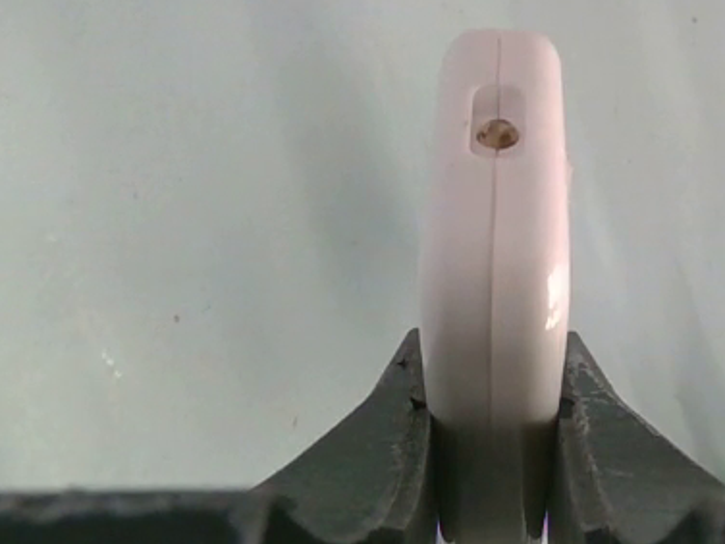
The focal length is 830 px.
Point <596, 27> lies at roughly 52.9 cm from the camera.
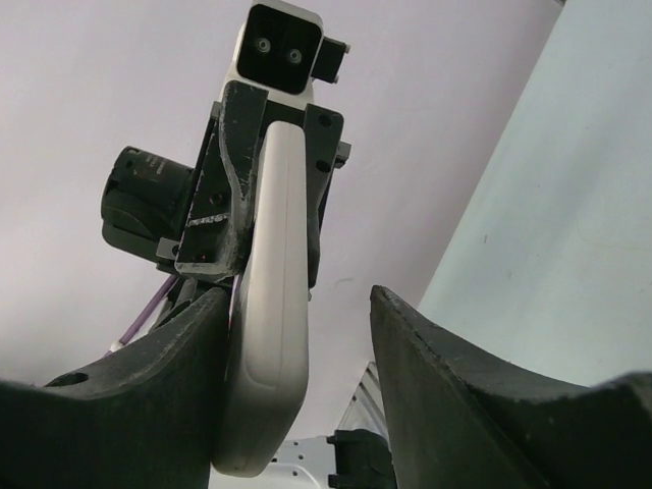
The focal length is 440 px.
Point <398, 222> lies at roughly 78.0 cm from the camera.
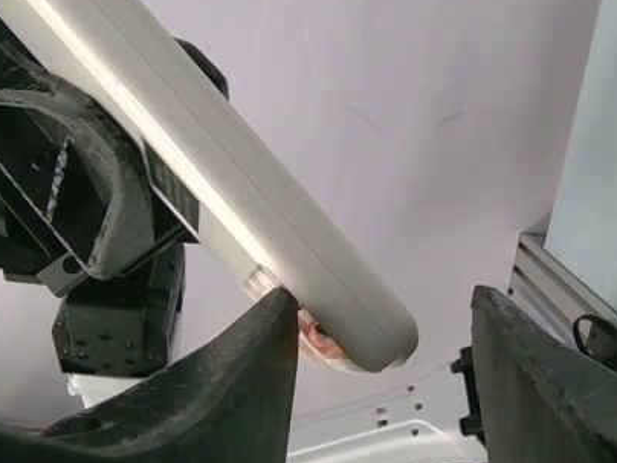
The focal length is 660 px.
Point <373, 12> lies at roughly 67.4 cm from the camera.
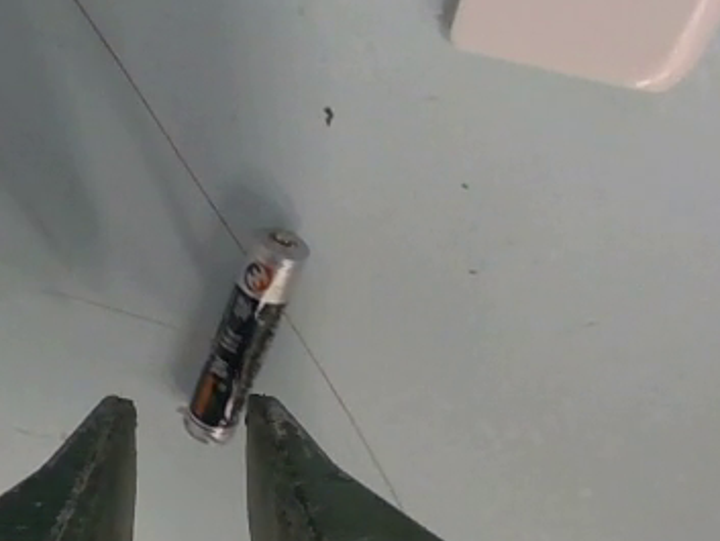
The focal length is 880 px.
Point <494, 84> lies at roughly 14.0 cm from the camera.
